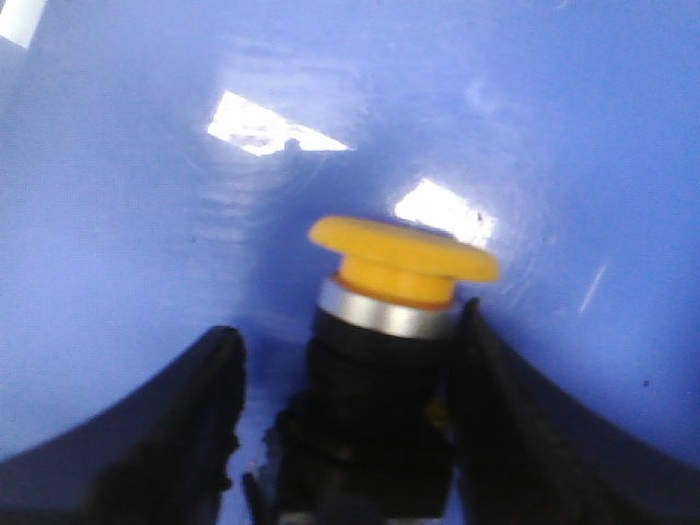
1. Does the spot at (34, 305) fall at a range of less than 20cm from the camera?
Yes
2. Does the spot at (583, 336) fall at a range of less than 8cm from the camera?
No
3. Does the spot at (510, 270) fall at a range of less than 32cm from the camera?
Yes
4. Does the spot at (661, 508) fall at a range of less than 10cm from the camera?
Yes
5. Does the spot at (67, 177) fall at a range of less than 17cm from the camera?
Yes
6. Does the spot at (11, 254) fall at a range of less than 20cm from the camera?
Yes
